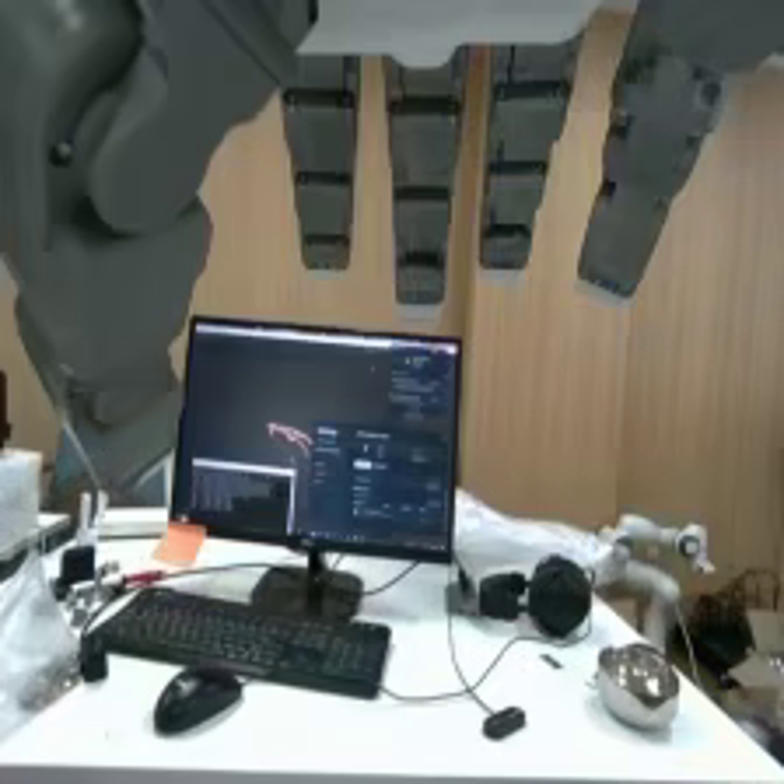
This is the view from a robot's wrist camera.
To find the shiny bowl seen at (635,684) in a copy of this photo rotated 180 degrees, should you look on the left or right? Left
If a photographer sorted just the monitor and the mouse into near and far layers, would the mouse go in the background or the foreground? The foreground
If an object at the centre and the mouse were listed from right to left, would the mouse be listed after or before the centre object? After
